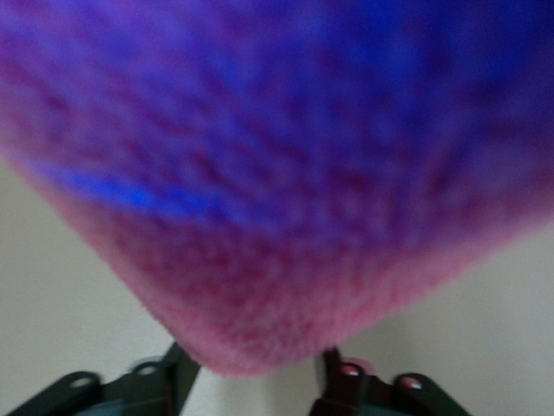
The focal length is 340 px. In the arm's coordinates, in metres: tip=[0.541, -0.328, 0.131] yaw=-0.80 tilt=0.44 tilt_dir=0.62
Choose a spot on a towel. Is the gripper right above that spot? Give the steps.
Towel: pixel (283, 168)
Spot straight below the gripper: (258, 338)
Gap right in the image ≈ 0.009 m
Gap up in the image ≈ 0.057 m
Image right, in the arm's axes = (cos(yaw), sin(yaw)) = (cos(-0.80), sin(-0.80)) = (0.697, -0.717)
Image up, in the arm's axes = (-sin(yaw), cos(yaw)) = (0.717, 0.697)
Move = gap right × image right + gap up × image up = 0.009 × (0.697, -0.717) + 0.057 × (0.717, 0.697) = (0.047, 0.033) m
Target = tip + move = (0.541, -0.328) + (0.047, 0.033) = (0.588, -0.295) m
Length of the move = √(0.047² + 0.033²) = 0.057 m
Lined up (within 0.02 m)? 0.057 ≥ 0.02, so no
